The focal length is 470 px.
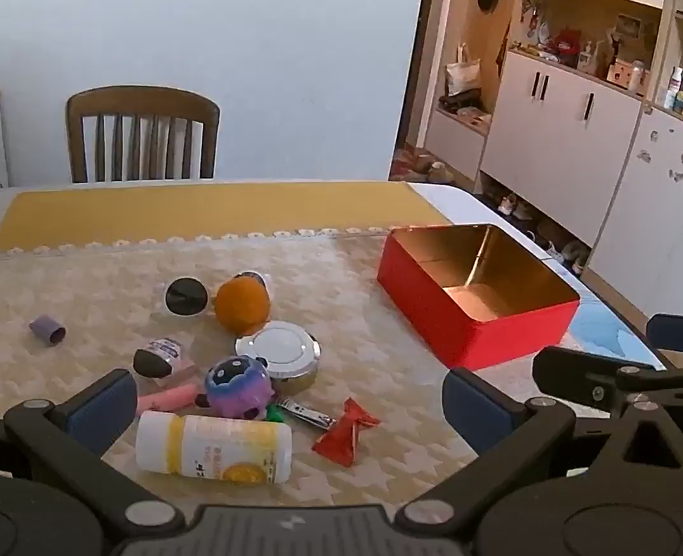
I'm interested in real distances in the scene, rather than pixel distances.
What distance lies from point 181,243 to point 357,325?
245mm

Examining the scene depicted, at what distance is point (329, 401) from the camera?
1.329ft

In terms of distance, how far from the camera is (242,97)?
4.320ft

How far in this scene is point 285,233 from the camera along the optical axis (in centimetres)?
63.5

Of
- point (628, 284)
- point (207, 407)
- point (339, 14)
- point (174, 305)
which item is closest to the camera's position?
point (207, 407)

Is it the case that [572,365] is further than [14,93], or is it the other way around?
[14,93]

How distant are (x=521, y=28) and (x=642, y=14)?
0.808 meters

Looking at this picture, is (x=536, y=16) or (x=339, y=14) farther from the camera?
(x=536, y=16)

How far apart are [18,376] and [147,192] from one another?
1.281 feet

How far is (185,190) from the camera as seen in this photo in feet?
2.271

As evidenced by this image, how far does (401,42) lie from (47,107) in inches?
43.85

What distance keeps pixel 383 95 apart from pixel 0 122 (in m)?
1.192

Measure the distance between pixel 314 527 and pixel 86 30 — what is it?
4.449 ft

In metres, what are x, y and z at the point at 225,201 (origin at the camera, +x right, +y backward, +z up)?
(-0.170, -0.683, 0.113)

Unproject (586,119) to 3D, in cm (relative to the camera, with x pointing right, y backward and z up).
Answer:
(126.0, -208.9, 78.0)

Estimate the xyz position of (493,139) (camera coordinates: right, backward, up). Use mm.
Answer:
(943, -2724, 831)

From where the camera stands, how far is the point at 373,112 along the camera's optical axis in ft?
5.015

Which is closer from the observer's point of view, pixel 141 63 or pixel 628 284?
pixel 141 63

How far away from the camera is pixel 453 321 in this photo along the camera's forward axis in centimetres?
45.2

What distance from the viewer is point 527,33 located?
2.448m

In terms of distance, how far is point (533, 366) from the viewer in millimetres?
178

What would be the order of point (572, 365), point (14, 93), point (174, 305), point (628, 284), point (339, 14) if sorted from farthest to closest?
point (628, 284)
point (339, 14)
point (14, 93)
point (174, 305)
point (572, 365)

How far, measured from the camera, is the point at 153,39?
1.110m
